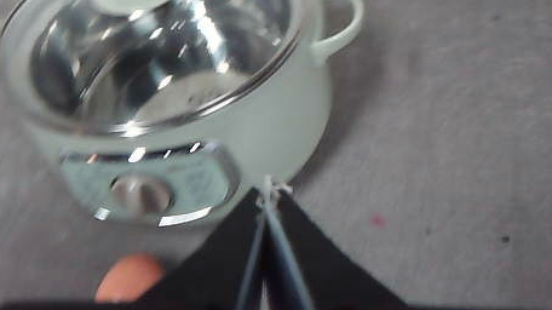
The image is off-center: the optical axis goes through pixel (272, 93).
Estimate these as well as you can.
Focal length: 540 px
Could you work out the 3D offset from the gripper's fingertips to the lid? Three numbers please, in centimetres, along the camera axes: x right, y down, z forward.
(-10.1, -8.8, 36.5)
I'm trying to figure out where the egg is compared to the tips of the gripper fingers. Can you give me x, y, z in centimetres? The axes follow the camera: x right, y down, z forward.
(-9.3, 9.7, 24.5)
